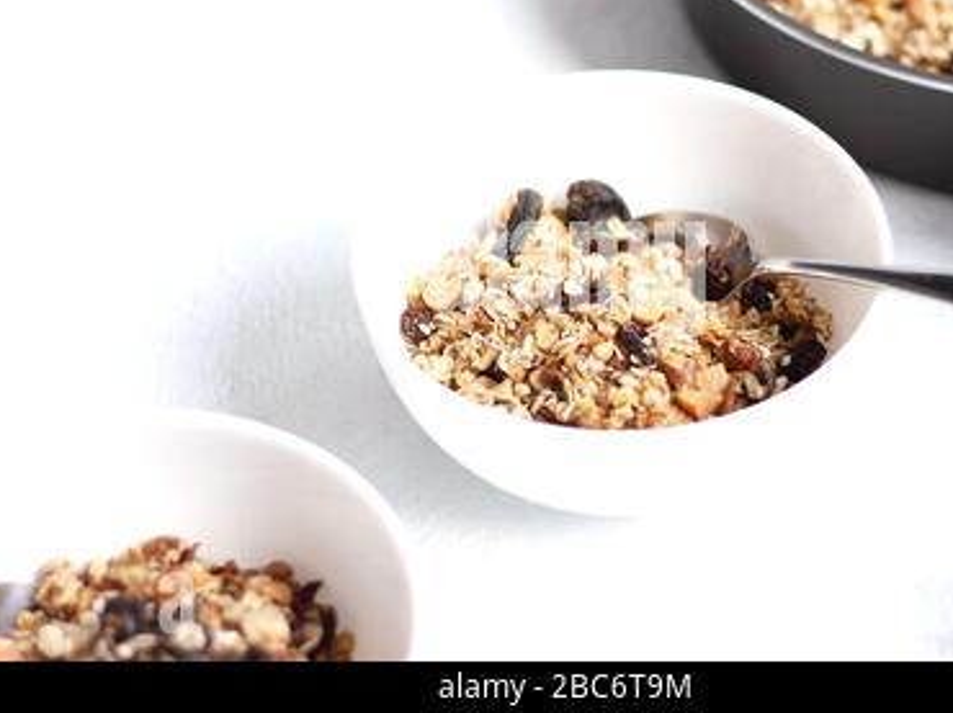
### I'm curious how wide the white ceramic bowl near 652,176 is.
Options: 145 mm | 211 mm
145 mm

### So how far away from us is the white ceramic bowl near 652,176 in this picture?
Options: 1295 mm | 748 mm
748 mm

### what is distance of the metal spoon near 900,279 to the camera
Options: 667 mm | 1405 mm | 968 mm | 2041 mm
667 mm

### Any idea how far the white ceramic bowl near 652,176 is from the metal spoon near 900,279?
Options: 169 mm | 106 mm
106 mm

